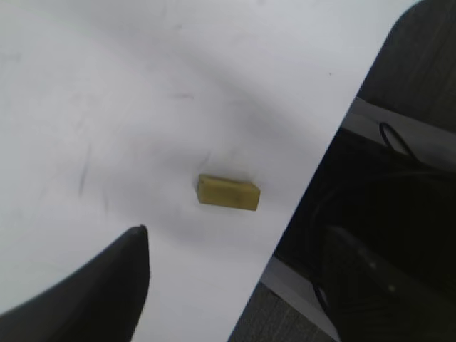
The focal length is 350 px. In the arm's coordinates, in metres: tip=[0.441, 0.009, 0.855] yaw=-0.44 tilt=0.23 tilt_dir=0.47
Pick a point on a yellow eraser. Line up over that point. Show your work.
Yellow eraser: pixel (228, 192)
Where the gripper would land: (214, 193)
Gap right in the image ≈ 0.008 m
Gap up in the image ≈ 0.000 m
Image right, in the arm's axes = (cos(yaw), sin(yaw)) = (cos(-0.44), sin(-0.44)) = (0.905, -0.426)
Image up, in the arm's axes = (-sin(yaw), cos(yaw)) = (0.426, 0.905)
Move = gap right × image right + gap up × image up = 0.008 × (0.905, -0.426) + 0.000 × (0.426, 0.905) = (0.007, -0.003) m
New position = tip + move = (0.441, 0.009) + (0.007, -0.003) = (0.448, 0.006) m
Length of the move = √(0.007² + (-0.003)²) = 0.008 m
Lined up already (within 0.02 m)? 0.008 < 0.02, so yes
